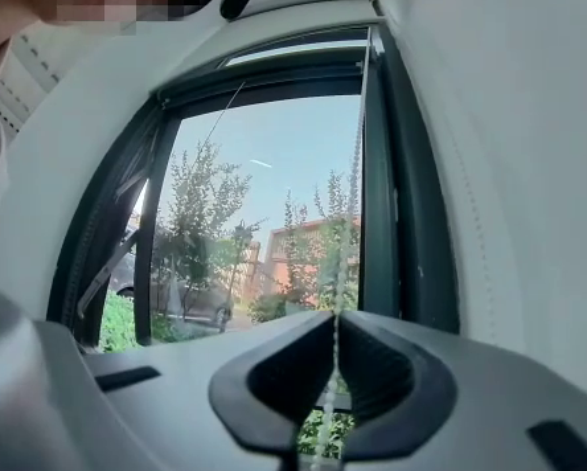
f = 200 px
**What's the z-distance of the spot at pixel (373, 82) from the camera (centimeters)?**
30.1 cm

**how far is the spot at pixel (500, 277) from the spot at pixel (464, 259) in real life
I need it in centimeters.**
4.7 cm

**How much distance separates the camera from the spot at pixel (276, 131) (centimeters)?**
48.6 cm

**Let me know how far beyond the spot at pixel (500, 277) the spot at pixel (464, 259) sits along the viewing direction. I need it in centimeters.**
4.4 cm

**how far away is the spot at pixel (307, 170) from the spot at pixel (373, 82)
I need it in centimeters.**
23.5 cm

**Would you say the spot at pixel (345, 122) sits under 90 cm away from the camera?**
yep

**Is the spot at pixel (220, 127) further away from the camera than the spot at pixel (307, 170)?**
yep

